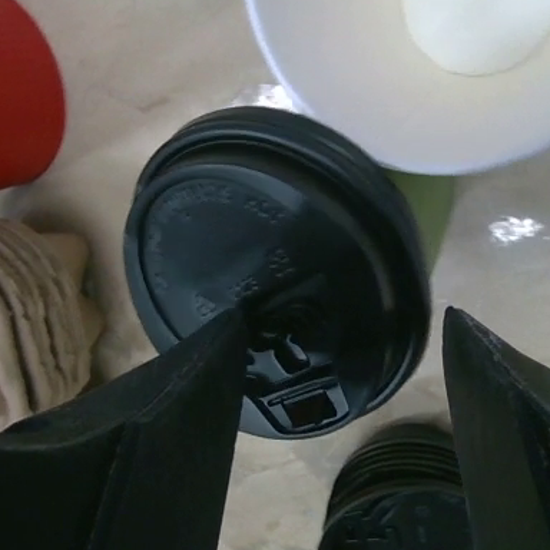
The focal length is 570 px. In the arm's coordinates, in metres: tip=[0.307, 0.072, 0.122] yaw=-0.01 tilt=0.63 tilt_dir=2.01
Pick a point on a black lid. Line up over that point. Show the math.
Black lid: pixel (262, 215)
Going straight down, the gripper lands at: (344, 321)
Offset right in the picture ≈ -0.015 m
Offset up in the picture ≈ 0.031 m
Picture right, in the arm's axes = (cos(yaw), sin(yaw)) = (cos(-0.01), sin(-0.01)) = (1.000, -0.010)
Picture up, in the arm's axes = (-sin(yaw), cos(yaw)) = (0.010, 1.000)
Move = offset right · picture right + offset up · picture up = -0.015 · (1.000, -0.010) + 0.031 · (0.010, 1.000) = (-0.015, 0.031) m
New position = tip + move = (0.307, 0.072) + (-0.015, 0.031) = (0.292, 0.103) m
Distance to move = √((-0.015)² + 0.031²) = 0.034 m
Lined up before moving (within 0.02 m)? 0.034 ≥ 0.02, so no
